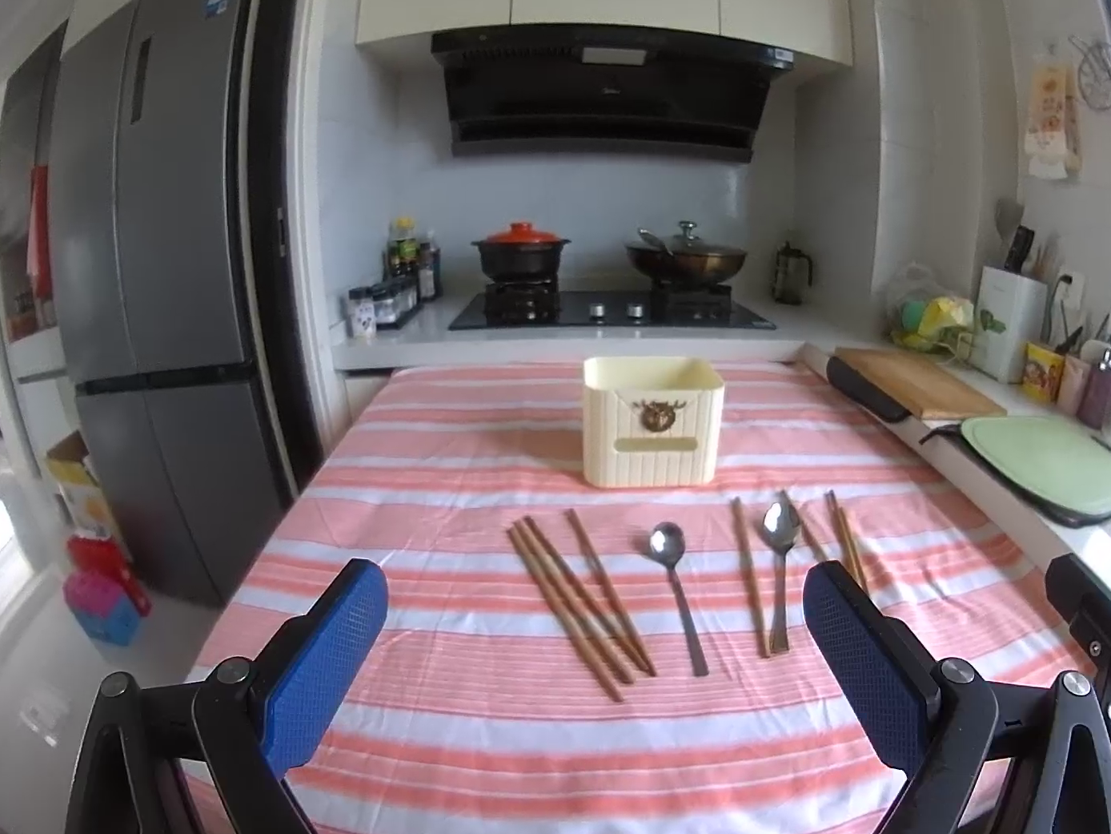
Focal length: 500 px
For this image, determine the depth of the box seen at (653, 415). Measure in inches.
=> 21.6
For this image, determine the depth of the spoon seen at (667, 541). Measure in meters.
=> 0.472
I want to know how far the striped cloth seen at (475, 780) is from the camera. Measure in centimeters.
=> 25.2
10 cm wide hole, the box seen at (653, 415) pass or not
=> No.
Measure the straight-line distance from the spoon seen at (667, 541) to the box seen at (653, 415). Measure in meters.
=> 0.147
